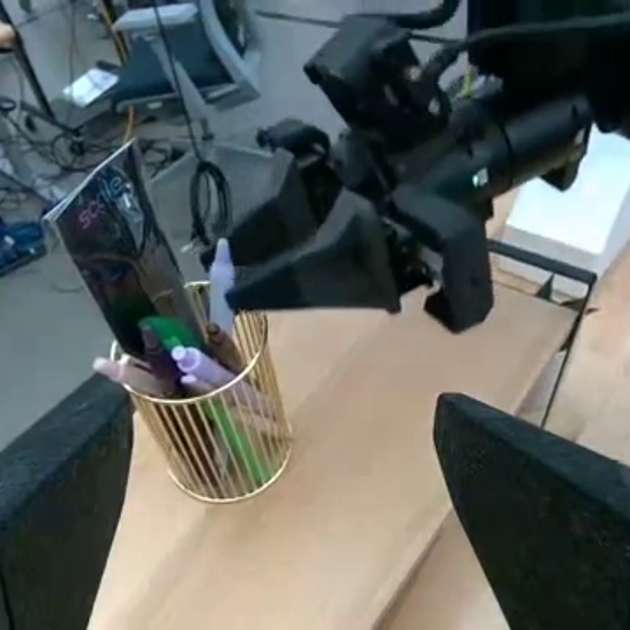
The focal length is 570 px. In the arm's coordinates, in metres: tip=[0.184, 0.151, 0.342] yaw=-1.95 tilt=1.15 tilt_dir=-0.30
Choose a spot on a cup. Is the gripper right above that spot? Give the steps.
Cup: at (212, 420)
Going straight down, the gripper lands: below the image
Gap right in the image ≈ -0.049 m
Gap up in the image ≈ 0.102 m
Image right, in the arm's axes = (cos(yaw), sin(yaw)) = (cos(-1.95), sin(-1.95)) = (-0.370, -0.929)
Image up, in the arm's axes = (-sin(yaw), cos(yaw)) = (0.929, -0.370)
Move = gap right * image right + gap up * image up = -0.049 * (-0.370, -0.929) + 0.102 * (0.929, -0.370) = (0.113, 0.008) m
Goal = tip + move = (0.184, 0.151) + (0.113, 0.008) = (0.297, 0.159) m
Distance to move = sqrt(0.113^2 + 0.008^2) = 0.113 m
Lined up (within 0.02 m)? 0.113 >= 0.02, so no
